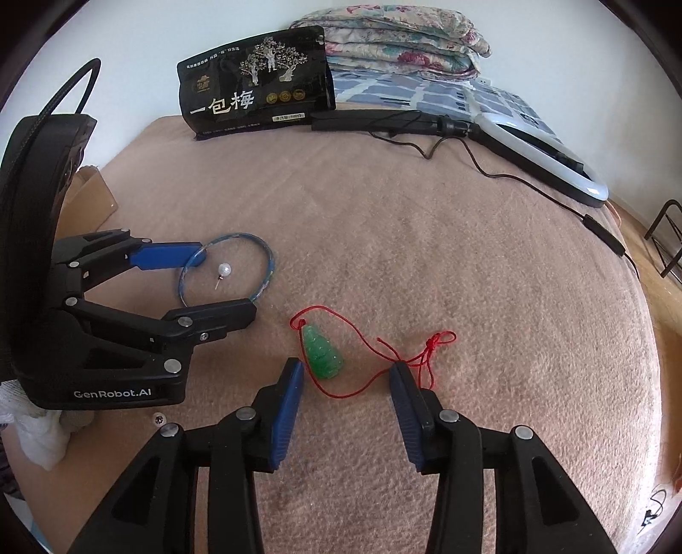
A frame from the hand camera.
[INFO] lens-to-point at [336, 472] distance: 4 inches
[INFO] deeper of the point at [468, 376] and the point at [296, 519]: the point at [468, 376]
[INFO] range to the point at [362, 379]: 5 inches
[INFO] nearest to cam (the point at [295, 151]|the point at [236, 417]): the point at [236, 417]
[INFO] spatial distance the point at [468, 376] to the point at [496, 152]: 12 inches
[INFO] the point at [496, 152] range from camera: 10 inches
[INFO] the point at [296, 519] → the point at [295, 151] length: 12 inches
